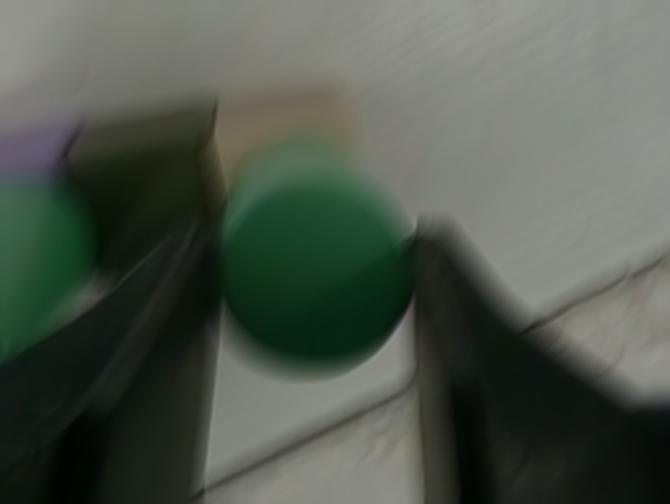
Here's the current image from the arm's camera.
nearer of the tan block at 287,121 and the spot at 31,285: spot at 31,285
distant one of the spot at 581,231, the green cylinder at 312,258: spot at 581,231
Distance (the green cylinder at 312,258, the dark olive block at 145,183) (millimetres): 63
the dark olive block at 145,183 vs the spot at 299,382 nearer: dark olive block at 145,183
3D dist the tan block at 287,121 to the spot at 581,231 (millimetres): 86
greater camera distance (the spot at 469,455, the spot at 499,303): spot at 499,303
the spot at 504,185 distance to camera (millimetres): 234
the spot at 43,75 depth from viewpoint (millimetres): 215
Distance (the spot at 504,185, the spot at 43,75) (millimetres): 110
